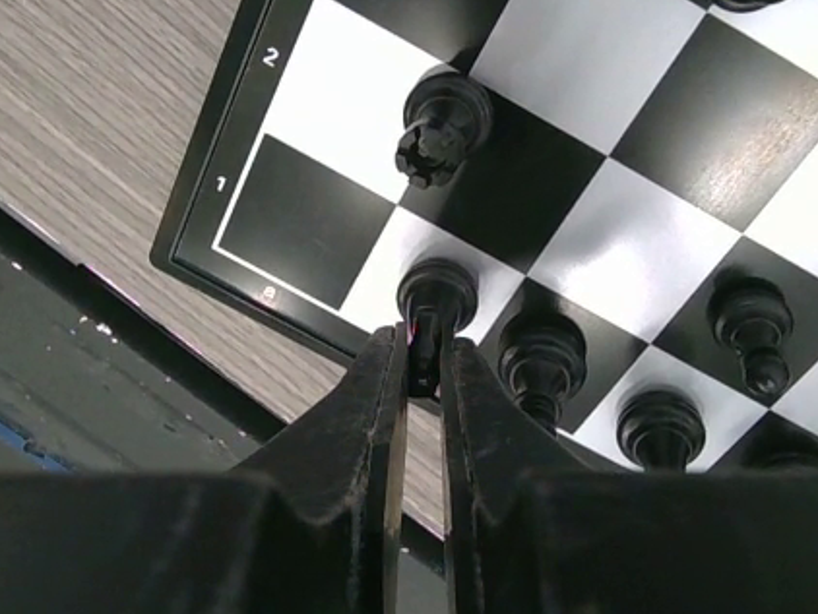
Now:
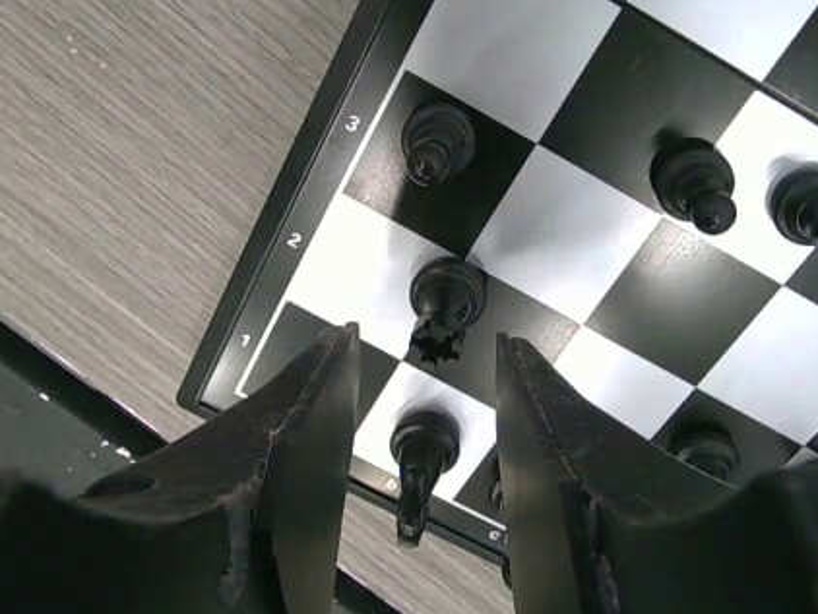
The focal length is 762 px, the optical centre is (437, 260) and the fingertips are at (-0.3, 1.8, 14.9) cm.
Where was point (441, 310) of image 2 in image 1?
[437, 119]
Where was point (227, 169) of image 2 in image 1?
out of view
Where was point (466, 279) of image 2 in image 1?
[469, 95]
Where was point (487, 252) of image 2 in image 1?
[494, 66]
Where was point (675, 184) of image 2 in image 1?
out of view
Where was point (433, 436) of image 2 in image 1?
[446, 281]
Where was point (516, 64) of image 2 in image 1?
out of view
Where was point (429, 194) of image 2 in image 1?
out of view
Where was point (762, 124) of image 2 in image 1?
out of view
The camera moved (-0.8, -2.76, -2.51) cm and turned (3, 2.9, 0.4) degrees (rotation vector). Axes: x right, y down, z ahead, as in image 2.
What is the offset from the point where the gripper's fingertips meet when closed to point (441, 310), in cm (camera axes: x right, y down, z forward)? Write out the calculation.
In image 1: (437, 119)
Lens distortion: small
With the camera's turn undone = (437, 119) rotated by (-3, -2.9, -0.4) degrees = (398, 160)
Parallax in y = 160 - 310 = -150 px
Pixels from centre = 160 - 260 = -100 px
Depth = (focal length * move down - pixels from centre * move ahead) / parallax = (762 * (-2.76) - (-100) * (-2.51)) / (-150) = (-2103.12 - 251) / (-150) = -2354.12 / (-150) = 15.7 cm
Right of the camera = (x - centre x) * depth / focal length = (441 - 437) * 15.7 / 762 = 0.1 cm
Down from the camera = (y - centre y) * depth / focal length = (310 - 260) * 15.7 / 762 = 1.0 cm
From the fingertips = (right, down, depth) - fingertips = (0.1, 1.0, 15.7) - (-0.3, 1.8, 14.9) = (0.4, -0.8, 0.8) cm
Between the fingers? maybe
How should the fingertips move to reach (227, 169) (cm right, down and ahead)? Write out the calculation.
In image 1: out of view, so can't triangulate
Depth ≈ 18.8 cm
Right of the camera = (x - centre x) * depth / focal length = (227 - 437) * 18.8 / 762 = -5.2 cm
Down from the camera = (y - centre y) * depth / focal length = (169 - 260) * 18.8 / 762 = -2.2 cm
From the fingertips = (right, down, depth) - fingertips = (-5.2, -2.2, 18.8) - (-0.3, 1.8, 14.9) = (-4.9, -4.0, 3.9) cm
Between the fingers? no
